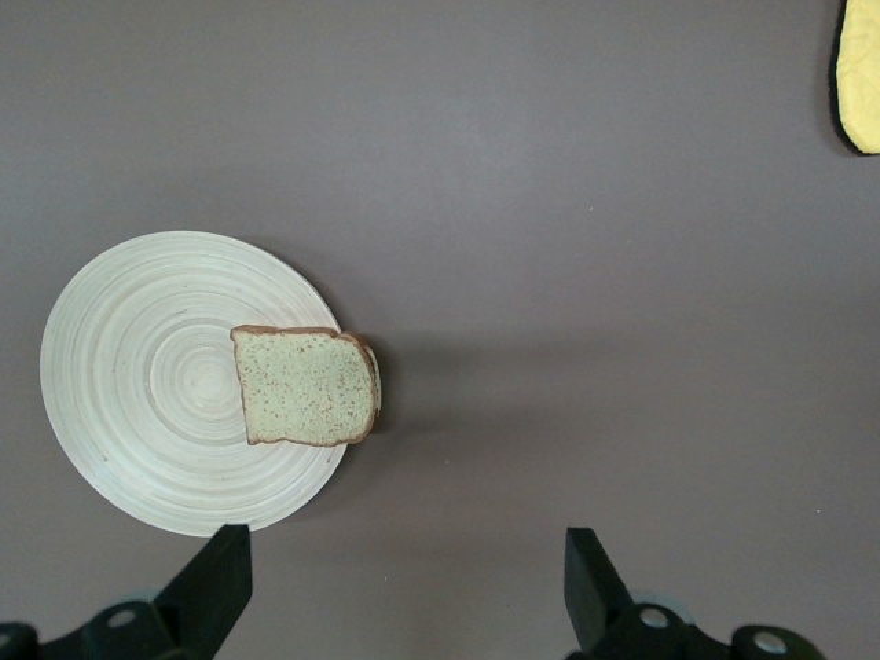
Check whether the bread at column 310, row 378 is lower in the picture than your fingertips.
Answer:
no
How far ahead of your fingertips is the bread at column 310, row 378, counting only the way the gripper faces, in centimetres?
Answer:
31.8 cm
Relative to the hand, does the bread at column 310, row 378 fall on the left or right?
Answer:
left
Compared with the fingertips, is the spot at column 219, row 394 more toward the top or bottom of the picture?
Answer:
top
